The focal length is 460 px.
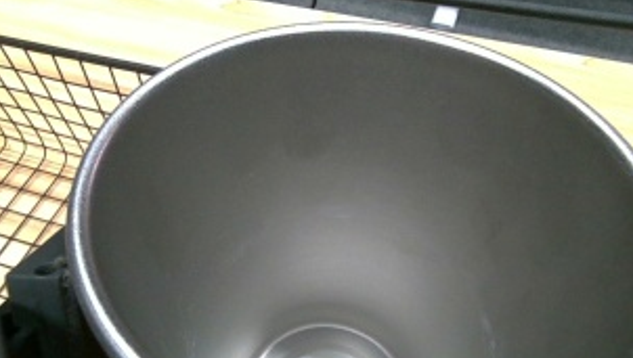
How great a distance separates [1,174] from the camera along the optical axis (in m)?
0.23

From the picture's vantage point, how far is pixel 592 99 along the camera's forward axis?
0.867 ft

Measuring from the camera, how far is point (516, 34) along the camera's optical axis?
137.3 cm

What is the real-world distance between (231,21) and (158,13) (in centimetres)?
5.5

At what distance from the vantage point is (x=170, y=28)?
312 mm

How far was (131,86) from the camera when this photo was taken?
27.3 centimetres

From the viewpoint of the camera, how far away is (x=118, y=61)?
171mm

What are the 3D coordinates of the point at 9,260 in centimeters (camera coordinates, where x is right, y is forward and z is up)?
(-13.8, 20.0, -3.7)

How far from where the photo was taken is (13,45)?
0.590 feet

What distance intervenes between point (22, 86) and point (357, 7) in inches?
52.22

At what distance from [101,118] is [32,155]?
41 mm

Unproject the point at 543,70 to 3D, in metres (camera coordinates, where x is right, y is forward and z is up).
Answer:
(0.138, 0.281, 0.066)

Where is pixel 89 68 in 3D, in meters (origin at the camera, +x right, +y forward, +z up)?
(-0.145, 0.288, 0.071)

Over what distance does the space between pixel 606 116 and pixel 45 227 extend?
0.30 metres

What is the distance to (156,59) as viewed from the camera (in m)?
0.29

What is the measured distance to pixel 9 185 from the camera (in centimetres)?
22.6
